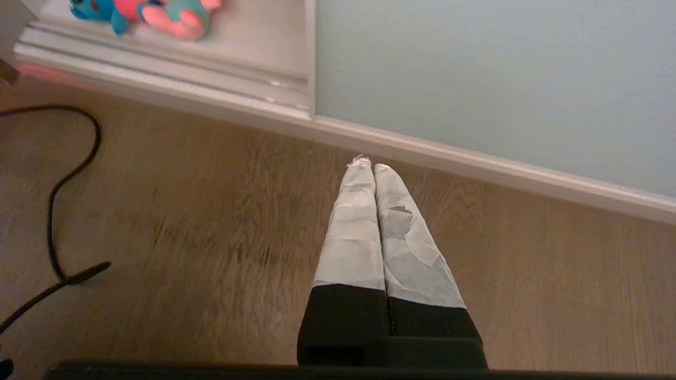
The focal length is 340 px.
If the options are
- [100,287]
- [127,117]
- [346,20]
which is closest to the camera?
[346,20]

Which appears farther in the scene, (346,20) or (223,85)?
(223,85)

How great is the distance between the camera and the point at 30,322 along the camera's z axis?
1.899ft

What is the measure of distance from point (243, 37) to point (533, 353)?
838 millimetres

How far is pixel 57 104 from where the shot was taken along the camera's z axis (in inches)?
27.76

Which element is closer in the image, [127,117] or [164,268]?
[164,268]

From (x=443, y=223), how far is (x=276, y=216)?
334 millimetres

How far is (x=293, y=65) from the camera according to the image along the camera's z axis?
685 mm

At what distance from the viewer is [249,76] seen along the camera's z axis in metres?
0.679

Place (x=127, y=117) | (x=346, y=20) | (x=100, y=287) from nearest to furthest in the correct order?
(x=346, y=20) → (x=100, y=287) → (x=127, y=117)

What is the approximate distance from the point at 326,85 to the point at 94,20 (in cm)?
48.7

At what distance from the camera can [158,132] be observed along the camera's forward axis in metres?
0.703

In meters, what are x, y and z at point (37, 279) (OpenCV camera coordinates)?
(-0.537, 0.156, 0.599)

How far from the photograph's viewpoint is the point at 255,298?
617 millimetres

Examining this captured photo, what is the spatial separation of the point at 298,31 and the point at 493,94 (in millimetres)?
415

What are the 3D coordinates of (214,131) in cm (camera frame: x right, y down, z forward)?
(-26.3, -12.7, 71.2)

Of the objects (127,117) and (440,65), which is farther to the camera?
(127,117)

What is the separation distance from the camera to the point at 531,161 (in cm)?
64.2

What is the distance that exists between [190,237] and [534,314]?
0.675m

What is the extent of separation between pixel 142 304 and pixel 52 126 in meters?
0.419

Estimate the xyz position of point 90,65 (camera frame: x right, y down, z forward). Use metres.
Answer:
(-0.494, -0.250, 0.669)

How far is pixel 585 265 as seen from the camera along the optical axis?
27.31 inches

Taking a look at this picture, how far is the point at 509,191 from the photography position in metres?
0.724
